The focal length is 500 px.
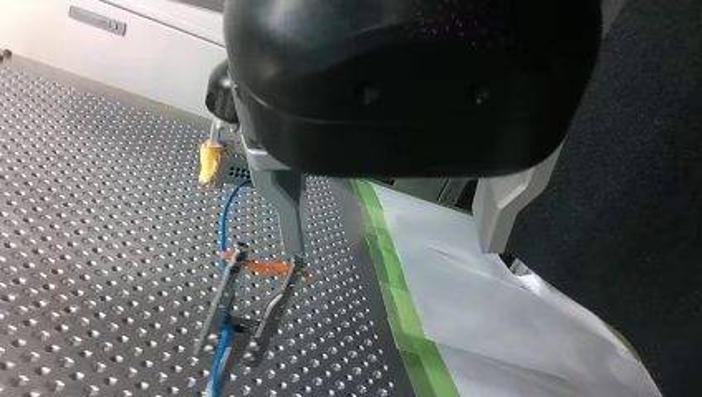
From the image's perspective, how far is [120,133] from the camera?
64.9 centimetres

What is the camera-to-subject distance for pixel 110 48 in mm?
1167

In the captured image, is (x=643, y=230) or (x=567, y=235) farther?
(x=567, y=235)

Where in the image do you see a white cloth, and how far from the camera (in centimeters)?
(512,330), 64.1 centimeters

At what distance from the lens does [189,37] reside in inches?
46.66

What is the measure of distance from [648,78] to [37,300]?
0.790 m

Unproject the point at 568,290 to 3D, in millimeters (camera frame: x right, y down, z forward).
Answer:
(347, 125, 826)

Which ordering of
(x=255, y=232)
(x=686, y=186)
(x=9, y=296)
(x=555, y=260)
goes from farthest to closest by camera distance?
(x=555, y=260) → (x=686, y=186) → (x=255, y=232) → (x=9, y=296)

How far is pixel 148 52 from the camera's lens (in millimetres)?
1182

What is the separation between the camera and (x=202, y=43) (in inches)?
47.00

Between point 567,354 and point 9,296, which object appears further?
point 567,354

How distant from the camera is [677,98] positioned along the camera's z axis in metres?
0.703

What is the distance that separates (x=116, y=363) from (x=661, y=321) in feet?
2.296

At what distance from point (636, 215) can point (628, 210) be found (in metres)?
0.014

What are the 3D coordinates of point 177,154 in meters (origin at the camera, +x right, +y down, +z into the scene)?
(-0.235, -0.078, 0.663)

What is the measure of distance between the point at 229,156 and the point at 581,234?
0.636 m

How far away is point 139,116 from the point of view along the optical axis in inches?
28.27

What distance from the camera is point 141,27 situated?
1161 mm

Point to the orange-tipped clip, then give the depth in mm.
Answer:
(260, 267), 223 mm
